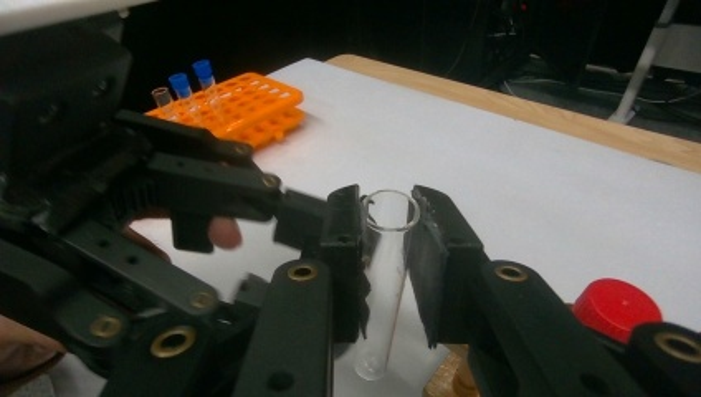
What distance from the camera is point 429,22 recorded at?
58.10 inches

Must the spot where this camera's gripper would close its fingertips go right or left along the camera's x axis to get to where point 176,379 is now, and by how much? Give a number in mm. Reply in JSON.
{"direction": "left", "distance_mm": 33}

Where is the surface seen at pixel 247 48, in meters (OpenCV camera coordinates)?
(-0.359, -0.523, 1.253)

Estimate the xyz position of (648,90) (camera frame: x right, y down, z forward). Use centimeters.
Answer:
(142.0, -51.3, 169.3)

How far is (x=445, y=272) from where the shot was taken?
0.240 ft

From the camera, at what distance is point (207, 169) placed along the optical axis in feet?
0.471

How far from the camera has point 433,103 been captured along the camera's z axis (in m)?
0.493

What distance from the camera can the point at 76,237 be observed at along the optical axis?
10.0 centimetres

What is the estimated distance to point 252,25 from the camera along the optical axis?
1.239 metres

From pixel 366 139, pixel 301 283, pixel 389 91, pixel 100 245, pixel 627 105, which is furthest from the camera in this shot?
pixel 627 105

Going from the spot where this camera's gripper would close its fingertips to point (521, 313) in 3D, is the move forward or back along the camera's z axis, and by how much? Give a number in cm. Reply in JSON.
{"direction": "back", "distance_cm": 5.5}

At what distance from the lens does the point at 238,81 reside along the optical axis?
0.490 m

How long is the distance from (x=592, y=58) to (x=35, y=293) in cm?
235.8

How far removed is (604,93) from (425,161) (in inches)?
71.42

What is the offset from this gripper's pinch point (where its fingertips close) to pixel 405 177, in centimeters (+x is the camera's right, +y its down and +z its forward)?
(5.0, -2.8, 26.5)

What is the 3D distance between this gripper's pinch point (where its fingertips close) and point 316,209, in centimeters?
3.1

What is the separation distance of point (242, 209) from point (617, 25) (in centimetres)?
220.1

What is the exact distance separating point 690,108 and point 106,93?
7.006ft

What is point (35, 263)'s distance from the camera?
9.3 cm

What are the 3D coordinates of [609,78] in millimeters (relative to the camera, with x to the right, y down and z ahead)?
(1333, -614, 1831)

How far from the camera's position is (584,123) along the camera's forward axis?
0.460 meters

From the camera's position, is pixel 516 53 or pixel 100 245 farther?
pixel 516 53

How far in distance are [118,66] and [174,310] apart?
0.100m

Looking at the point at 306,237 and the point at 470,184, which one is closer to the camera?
the point at 306,237

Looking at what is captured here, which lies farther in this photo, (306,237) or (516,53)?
(516,53)

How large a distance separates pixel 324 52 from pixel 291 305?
65.62 inches

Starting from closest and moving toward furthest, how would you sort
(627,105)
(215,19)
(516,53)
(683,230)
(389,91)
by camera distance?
(683,230)
(389,91)
(215,19)
(627,105)
(516,53)
